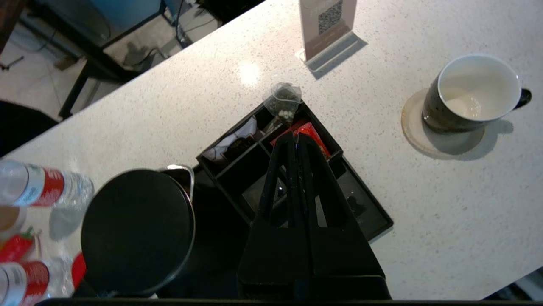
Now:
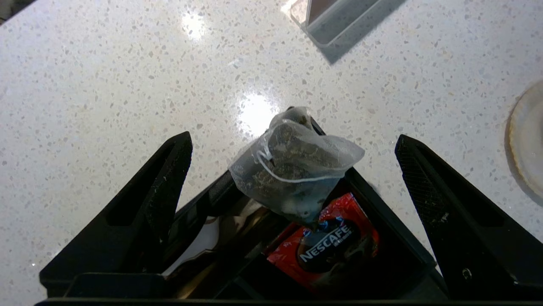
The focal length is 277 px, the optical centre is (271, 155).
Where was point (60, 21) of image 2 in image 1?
[195, 57]
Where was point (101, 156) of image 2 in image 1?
[204, 115]
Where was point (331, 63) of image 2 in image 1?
[316, 79]
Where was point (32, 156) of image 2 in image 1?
[173, 114]
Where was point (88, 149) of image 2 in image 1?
[199, 112]
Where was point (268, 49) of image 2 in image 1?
[287, 72]
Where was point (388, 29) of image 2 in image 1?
[346, 65]
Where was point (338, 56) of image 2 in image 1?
[320, 76]
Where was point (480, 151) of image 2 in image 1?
[388, 123]
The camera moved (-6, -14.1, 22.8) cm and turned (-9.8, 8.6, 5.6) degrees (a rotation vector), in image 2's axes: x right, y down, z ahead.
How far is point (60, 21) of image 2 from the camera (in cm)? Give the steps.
In image 1: (195, 57)
Lens distortion: small
Corrected for the turn = (195, 57) rotated by (9.8, -8.6, -5.6) degrees = (126, 3)
Disparity in x = 126 − 60 = 66 px
Pixels from centre = 126 − 271 = -145 px
Depth = (focal length × move right − pixels from centre × move ahead) ÷ disparity = (277 × (-6) − (-145) × 22.8) ÷ 66 = (-1662 − (-3306)) ÷ 66 = 1644 ÷ 66 = 24.9 cm
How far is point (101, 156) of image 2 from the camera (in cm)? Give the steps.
In image 1: (204, 115)
Lens distortion: small
Corrected for the turn = (204, 115) rotated by (9.8, -8.6, -5.6) degrees = (148, 71)
Disparity in y = 71 − 156 = -85 px
Pixels from centre = 71 − 155 = -84 px
Depth = (focal length × move down − pixels from centre × move ahead) ÷ disparity = (277 × (-14.1) − (-84) × 22.8) ÷ (-85) = (-3905.7 − (-1915.2)) ÷ (-85) = -1990.5 ÷ (-85) = 23.4 cm
